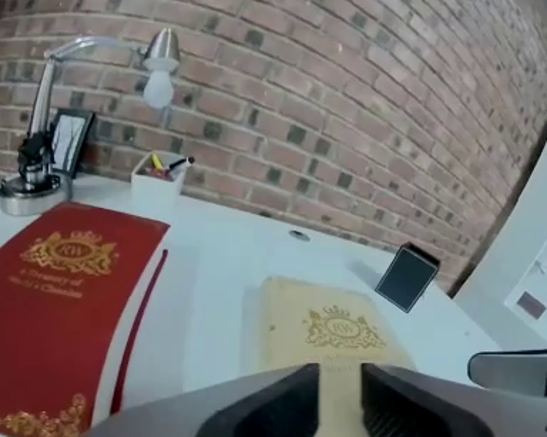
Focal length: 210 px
3D distance between the surface at (232, 231) and the tan book located at (328, 330)	31 centimeters
the tan book located at (328, 330) compared to the surface at (363, 182), nearer	the tan book located at (328, 330)
farther one between the surface at (349, 311) and the surface at (336, 93)	the surface at (336, 93)
camera-to-surface at (326, 117) distance	53 centimeters
